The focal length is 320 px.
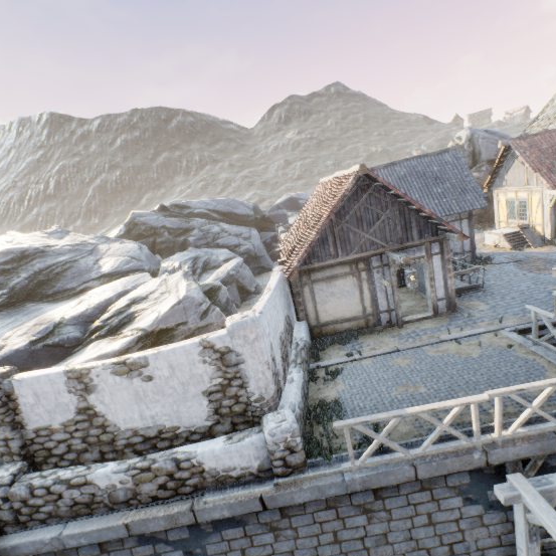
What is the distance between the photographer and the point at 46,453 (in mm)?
7682

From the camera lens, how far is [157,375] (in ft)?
24.0

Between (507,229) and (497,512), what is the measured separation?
17.5 metres

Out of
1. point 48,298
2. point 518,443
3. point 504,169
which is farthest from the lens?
point 504,169

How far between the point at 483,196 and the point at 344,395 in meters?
13.1

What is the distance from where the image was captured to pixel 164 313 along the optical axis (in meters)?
11.2

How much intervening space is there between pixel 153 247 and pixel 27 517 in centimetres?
2172

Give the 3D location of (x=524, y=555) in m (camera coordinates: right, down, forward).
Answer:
(4.62, 5.21, 6.24)

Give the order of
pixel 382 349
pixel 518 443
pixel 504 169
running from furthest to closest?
pixel 504 169
pixel 382 349
pixel 518 443

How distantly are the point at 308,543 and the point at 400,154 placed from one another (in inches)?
3405

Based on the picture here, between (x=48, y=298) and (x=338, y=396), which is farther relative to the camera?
(x=48, y=298)

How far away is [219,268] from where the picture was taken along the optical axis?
812 inches

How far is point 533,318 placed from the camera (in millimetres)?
9204

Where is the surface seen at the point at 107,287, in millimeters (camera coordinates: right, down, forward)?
(-8659, 447, 16065)

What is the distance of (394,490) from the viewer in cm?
683

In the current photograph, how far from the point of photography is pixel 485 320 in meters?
11.4

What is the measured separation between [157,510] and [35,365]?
772 cm

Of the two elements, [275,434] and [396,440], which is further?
[396,440]

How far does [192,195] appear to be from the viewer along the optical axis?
256 feet

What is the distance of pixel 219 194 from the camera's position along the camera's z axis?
75397 mm

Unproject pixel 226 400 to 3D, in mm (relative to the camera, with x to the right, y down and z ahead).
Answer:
(-1204, 2851, 7508)

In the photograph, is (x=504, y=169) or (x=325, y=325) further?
(x=504, y=169)

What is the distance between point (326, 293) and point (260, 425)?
6008 millimetres
